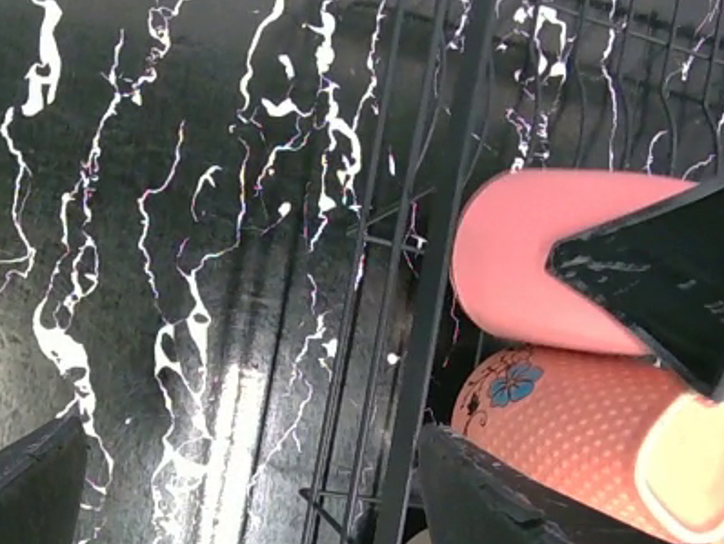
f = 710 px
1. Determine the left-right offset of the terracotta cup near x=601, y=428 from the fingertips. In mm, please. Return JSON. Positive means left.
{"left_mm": -123}
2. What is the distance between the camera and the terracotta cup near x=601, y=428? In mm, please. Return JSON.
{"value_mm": 253}
